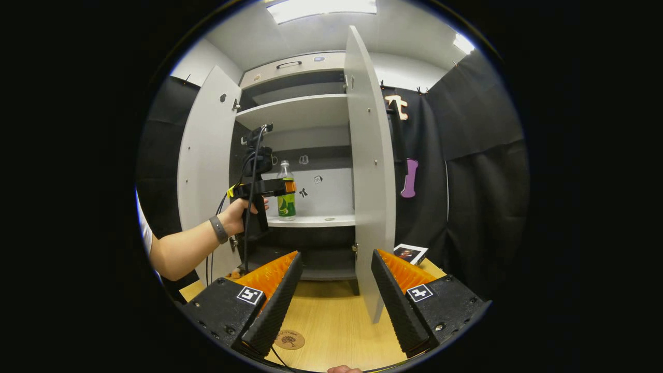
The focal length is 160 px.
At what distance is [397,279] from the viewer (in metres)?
0.09

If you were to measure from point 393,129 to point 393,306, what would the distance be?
3.418 feet

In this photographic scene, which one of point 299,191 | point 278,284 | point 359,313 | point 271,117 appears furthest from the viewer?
point 299,191

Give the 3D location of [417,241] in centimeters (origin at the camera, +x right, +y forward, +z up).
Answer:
(60.8, 94.7, -34.3)

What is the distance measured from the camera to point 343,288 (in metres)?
0.47

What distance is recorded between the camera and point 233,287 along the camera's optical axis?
6.5cm

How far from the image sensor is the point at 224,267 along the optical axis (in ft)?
1.40

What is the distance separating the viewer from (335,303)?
1.284 feet

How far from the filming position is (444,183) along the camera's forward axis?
0.87 metres

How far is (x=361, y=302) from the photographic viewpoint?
1.262 feet

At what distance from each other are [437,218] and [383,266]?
3.513 ft

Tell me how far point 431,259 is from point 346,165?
1.03 meters

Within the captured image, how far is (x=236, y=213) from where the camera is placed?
28.8cm

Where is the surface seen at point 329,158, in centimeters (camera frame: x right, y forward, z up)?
(-1.3, 72.2, 21.8)

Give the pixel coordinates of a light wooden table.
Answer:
(337, 326)

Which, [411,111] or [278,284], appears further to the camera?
[411,111]

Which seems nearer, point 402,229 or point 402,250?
point 402,250

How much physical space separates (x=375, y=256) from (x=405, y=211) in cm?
91.7
